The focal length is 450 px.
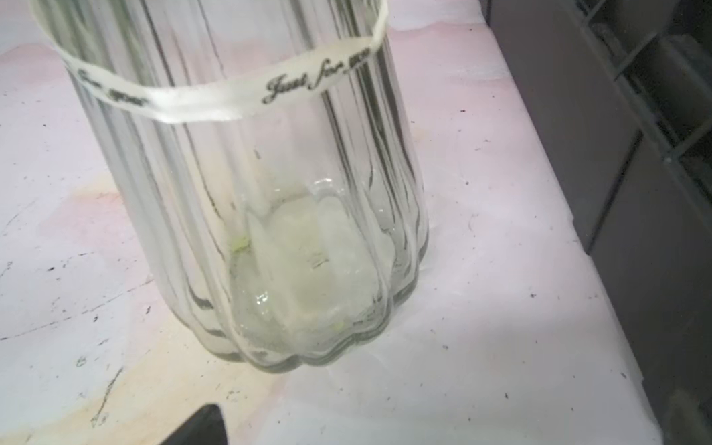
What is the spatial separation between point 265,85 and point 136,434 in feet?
0.46

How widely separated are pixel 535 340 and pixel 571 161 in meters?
0.08

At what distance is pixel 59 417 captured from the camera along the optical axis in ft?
0.63

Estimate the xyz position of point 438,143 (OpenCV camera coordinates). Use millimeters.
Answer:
(48, -43, 248)

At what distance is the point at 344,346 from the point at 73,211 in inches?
6.14

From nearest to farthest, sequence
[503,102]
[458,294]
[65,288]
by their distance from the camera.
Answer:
[458,294]
[65,288]
[503,102]

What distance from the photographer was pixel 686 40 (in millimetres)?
100

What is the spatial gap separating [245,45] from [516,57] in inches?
8.14

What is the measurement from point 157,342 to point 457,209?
0.452 feet

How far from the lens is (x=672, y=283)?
0.407ft

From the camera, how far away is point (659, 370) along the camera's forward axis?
5.69 inches

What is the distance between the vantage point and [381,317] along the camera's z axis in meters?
0.18

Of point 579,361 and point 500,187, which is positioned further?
point 500,187

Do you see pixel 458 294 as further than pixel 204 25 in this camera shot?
Yes

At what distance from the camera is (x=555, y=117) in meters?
0.20

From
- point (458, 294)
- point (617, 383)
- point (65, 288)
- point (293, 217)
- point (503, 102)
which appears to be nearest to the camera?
point (293, 217)

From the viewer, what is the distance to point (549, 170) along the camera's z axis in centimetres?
22.7

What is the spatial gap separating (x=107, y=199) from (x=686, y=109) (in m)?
0.25

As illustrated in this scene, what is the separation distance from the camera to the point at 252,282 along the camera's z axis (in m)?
0.14

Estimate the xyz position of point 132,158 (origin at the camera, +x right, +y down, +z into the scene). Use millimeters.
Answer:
(-48, -14, 109)

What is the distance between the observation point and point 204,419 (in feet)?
0.33

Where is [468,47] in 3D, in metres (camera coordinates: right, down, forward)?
(0.080, -0.116, 0.299)

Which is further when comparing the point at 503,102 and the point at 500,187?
the point at 503,102
